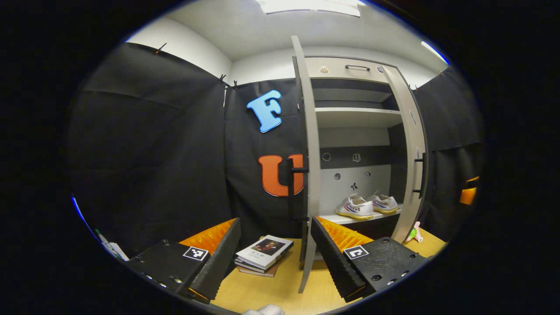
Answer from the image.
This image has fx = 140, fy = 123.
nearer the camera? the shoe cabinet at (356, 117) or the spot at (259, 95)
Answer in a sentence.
In the comparison between the shoe cabinet at (356, 117) and the spot at (259, 95), the closer to the camera is the shoe cabinet at (356, 117).
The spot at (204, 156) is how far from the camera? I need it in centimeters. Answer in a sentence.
Seen from the camera, the spot at (204, 156) lies at a depth of 77.7 cm.
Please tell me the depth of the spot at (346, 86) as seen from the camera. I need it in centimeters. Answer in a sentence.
The spot at (346, 86) appears at a camera distance of 46.6 cm.
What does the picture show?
A fisheye view of a gripper's two jaws in front of an open cabinet holding white shoes, with books on a wooden surface and a blue F and an orange U on a black curtain.
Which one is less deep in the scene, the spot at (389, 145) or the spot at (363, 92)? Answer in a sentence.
Weighing the spot at (389, 145) against the spot at (363, 92) for camera distance, the nearer is the spot at (363, 92).
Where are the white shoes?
On a shelf in the cabinet
